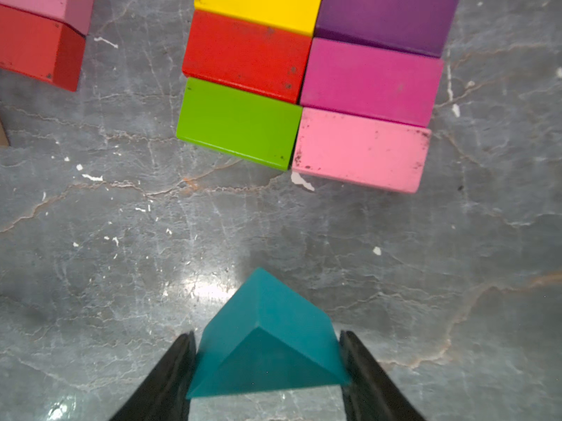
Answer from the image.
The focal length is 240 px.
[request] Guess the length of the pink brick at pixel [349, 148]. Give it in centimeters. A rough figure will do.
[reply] Somewhere around 6 centimetres.
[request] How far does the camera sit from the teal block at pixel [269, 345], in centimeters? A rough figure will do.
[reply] Its depth is about 7 centimetres.
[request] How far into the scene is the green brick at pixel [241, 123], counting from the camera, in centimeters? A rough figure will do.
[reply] Roughly 12 centimetres.
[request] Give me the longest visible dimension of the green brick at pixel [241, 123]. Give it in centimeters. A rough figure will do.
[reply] It comes to about 6 centimetres.
